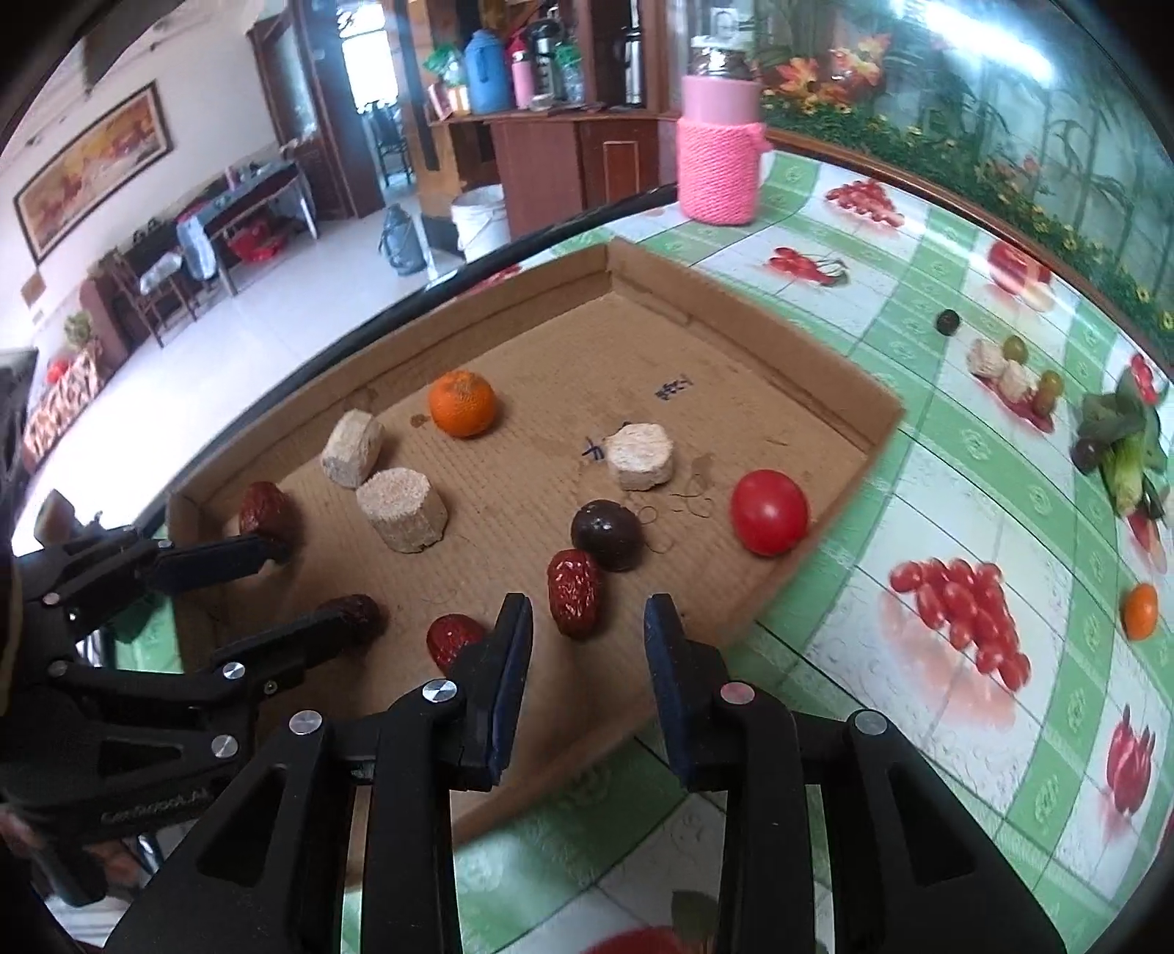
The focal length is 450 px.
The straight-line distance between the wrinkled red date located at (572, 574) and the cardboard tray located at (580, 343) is 15.1 centimeters.
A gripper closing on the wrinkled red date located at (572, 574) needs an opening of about 1.7 centimeters.
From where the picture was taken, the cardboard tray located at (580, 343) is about 24.6 centimeters away.
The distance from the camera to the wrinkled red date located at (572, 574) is 14.4 centimeters.
